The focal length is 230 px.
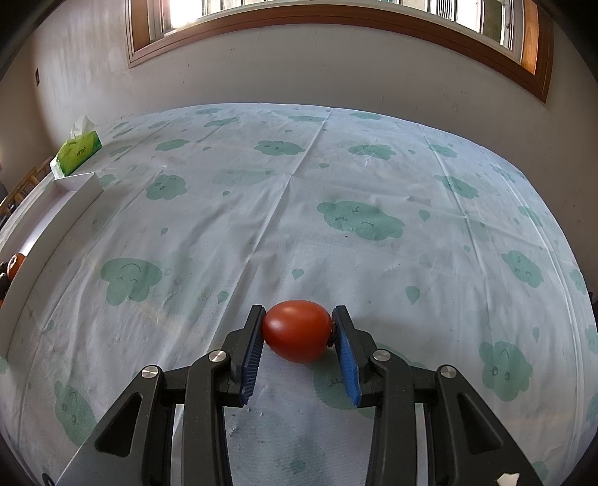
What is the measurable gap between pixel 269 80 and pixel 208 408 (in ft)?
2.477

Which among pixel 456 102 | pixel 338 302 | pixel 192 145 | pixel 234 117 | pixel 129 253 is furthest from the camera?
pixel 456 102

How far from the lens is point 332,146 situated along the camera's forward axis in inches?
10.51

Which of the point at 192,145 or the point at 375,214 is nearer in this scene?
the point at 375,214

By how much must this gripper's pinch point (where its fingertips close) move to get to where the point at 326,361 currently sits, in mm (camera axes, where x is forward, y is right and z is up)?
(-19, 14, -19)

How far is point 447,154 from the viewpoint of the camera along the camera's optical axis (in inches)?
11.25

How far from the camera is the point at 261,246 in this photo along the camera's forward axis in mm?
161

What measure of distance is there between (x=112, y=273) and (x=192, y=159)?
17.6cm

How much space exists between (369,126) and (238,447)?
425mm

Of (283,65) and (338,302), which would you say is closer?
(338,302)

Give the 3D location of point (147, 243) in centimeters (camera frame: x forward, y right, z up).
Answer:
(16.4, -12.6, 0.9)

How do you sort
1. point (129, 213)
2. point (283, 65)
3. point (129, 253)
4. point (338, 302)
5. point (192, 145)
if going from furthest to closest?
point (283, 65) → point (192, 145) → point (129, 213) → point (129, 253) → point (338, 302)

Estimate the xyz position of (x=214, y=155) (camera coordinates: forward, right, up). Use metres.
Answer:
(0.257, -0.104, 0.124)

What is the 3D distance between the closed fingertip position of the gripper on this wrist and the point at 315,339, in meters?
0.036

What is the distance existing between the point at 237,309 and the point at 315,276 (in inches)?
2.05

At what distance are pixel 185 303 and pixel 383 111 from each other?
2.158 ft

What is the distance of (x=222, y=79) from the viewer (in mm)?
568

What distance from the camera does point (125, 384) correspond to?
0.303 ft

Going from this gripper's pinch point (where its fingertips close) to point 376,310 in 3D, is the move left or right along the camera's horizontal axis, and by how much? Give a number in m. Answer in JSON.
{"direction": "right", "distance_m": 0.046}

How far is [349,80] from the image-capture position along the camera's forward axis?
1.599 ft

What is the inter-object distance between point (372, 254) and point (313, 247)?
42 mm

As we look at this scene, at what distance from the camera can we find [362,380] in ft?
0.219

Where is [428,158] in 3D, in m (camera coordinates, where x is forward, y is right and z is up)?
(0.267, 0.185, 0.135)

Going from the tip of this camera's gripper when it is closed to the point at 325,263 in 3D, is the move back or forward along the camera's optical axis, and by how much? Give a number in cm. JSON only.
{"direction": "forward", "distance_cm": 2.2}

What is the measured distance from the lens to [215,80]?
0.574 m

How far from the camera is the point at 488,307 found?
12.4cm

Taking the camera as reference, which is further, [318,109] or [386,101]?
[386,101]
